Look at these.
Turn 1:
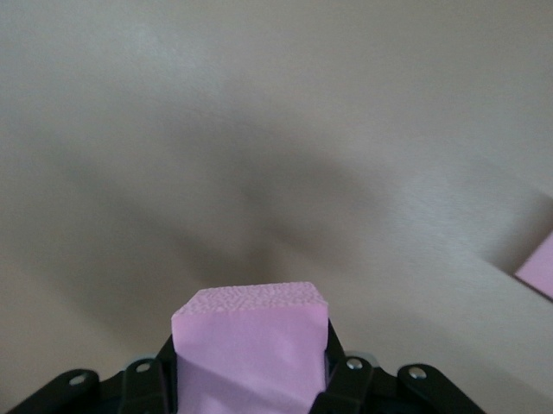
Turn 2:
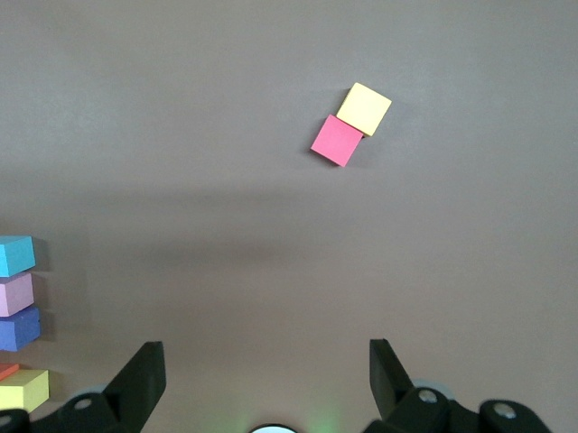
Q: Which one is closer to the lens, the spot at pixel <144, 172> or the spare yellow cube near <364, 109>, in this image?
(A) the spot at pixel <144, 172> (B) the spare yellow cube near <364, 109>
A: B
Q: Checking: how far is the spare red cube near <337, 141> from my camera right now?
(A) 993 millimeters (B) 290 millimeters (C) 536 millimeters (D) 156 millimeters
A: C
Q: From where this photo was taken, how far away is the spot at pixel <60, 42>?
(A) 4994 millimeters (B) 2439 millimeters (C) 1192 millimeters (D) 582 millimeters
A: D
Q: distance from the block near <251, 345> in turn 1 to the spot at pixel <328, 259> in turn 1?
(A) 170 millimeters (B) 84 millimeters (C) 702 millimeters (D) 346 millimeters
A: A
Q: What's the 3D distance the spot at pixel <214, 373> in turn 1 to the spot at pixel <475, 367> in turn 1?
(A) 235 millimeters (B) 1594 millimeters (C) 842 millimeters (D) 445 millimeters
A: A
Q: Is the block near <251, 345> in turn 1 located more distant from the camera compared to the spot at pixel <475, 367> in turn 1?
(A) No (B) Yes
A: A
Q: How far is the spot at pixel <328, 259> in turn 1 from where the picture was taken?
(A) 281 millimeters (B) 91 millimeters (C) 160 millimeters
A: A
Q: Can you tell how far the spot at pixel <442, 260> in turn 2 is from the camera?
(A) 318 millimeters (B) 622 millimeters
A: B
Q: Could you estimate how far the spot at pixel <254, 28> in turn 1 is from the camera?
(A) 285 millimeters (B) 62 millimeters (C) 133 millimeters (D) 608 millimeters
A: A
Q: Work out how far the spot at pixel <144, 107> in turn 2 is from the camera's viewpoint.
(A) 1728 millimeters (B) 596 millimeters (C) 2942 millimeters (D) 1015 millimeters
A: B
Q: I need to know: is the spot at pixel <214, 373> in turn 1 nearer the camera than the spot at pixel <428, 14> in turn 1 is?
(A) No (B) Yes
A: B
